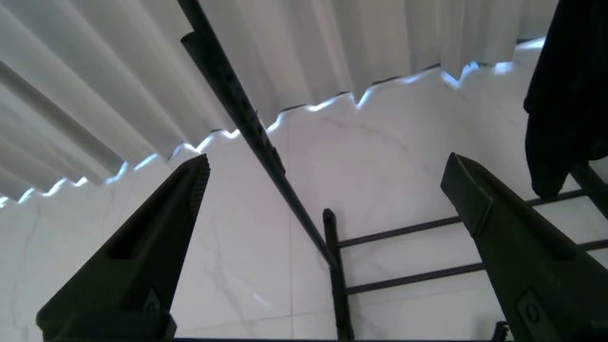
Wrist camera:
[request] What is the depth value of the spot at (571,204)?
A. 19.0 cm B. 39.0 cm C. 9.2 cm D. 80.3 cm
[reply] D. 80.3 cm
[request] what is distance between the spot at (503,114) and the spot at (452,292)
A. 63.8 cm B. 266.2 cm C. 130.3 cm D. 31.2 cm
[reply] A. 63.8 cm
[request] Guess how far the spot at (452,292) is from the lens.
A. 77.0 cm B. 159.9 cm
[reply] A. 77.0 cm
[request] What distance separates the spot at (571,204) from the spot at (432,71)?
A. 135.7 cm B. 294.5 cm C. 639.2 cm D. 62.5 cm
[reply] D. 62.5 cm
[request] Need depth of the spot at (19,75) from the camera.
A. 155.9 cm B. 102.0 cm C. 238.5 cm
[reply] B. 102.0 cm
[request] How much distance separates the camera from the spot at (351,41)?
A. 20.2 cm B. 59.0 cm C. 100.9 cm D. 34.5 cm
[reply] C. 100.9 cm
